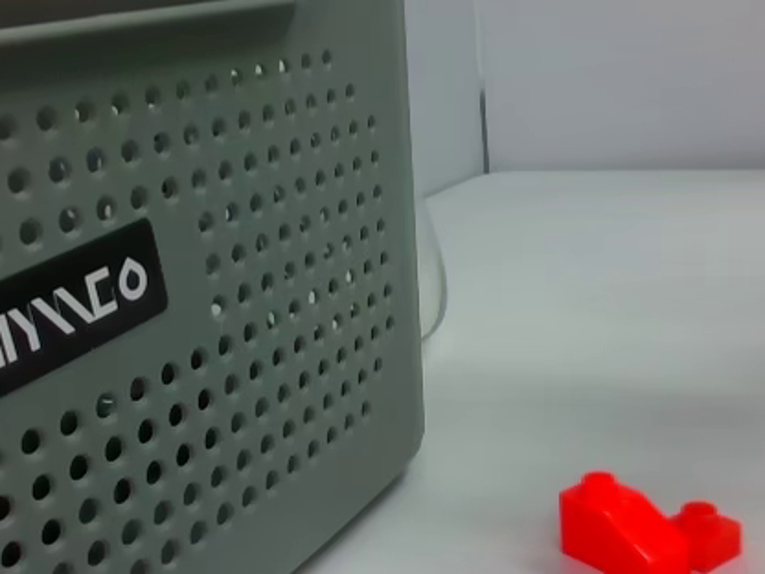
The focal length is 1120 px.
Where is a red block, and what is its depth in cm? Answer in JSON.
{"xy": [613, 530], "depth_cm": 30.0}
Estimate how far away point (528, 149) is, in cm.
87.6
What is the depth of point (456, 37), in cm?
84.1
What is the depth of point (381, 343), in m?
0.34
